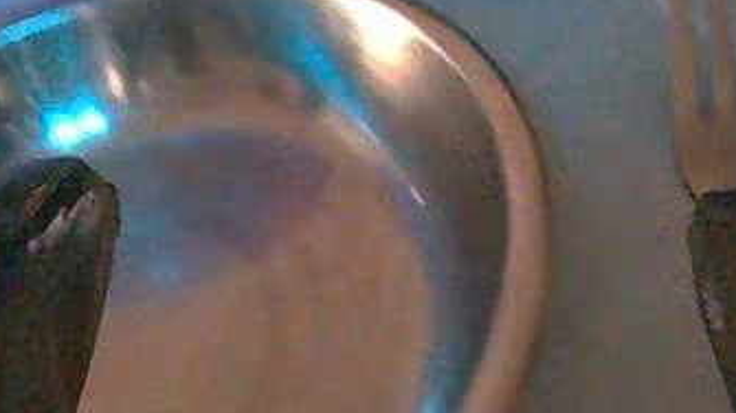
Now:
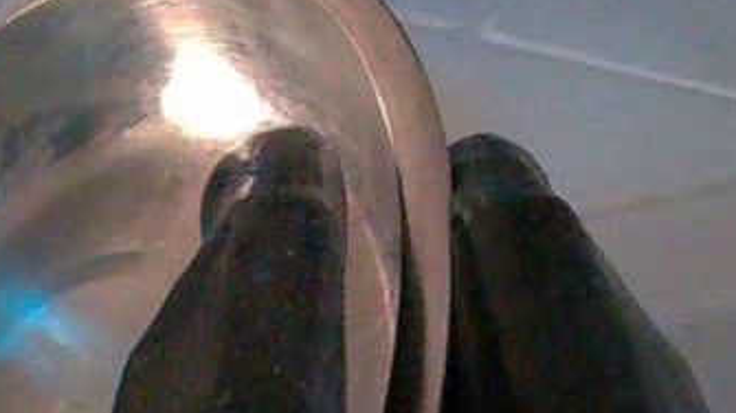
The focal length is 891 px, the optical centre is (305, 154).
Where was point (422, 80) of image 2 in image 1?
moved
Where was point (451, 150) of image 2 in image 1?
on the gripper
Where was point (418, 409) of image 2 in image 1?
on the gripper
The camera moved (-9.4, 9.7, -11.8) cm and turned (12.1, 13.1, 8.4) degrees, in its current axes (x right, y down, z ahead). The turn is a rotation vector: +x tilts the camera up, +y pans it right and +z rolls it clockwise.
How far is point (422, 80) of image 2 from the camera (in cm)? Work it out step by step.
In image 1: it moved, so can't triangulate
Estimated depth ≈ 10.2 cm
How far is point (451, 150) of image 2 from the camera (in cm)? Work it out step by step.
In image 1: it moves with the camera, so can't triangulate
Estimated depth ≈ 9.4 cm
